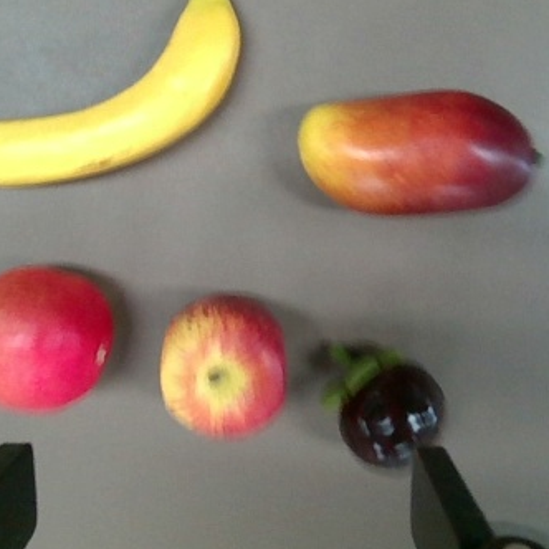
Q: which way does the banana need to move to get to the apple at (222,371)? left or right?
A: Right.
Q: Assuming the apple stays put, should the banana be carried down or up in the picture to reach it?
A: Down.
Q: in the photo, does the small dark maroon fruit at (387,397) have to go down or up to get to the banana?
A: Up.
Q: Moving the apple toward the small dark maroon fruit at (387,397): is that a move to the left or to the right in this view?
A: Right.
